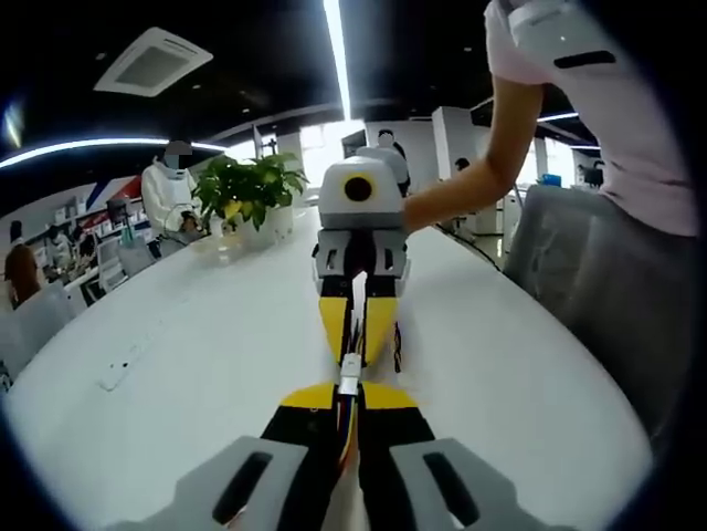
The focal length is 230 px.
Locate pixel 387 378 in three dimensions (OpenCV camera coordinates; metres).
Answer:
(0.031, 0.093, 0.191)

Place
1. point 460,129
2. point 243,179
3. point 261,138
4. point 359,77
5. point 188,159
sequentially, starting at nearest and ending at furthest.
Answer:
point 243,179 → point 188,159 → point 261,138 → point 359,77 → point 460,129

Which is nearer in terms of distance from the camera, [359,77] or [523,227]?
[523,227]

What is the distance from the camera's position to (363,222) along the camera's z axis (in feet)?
0.71

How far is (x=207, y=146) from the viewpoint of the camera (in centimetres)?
418.8

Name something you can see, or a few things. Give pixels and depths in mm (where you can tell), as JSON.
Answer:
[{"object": "potted plant", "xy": [248, 193], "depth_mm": 608}, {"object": "pink shirt", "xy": [619, 100]}, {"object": "white table", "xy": [199, 365], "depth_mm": 217}, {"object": "white connector", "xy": [351, 382], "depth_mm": 118}]

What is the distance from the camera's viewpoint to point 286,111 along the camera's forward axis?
386.5cm

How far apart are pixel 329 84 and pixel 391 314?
14.453 feet

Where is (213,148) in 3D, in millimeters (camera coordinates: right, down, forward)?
(-3408, -3060, 4396)

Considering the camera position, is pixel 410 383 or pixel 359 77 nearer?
pixel 410 383

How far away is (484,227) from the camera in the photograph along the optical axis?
3.45 metres

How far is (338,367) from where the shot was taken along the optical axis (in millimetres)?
211

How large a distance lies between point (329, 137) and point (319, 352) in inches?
217.13

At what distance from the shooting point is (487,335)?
218 millimetres

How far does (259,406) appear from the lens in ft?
0.55

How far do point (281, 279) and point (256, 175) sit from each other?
14.58 inches

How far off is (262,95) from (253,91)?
0.860ft

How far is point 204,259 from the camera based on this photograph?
70.2cm
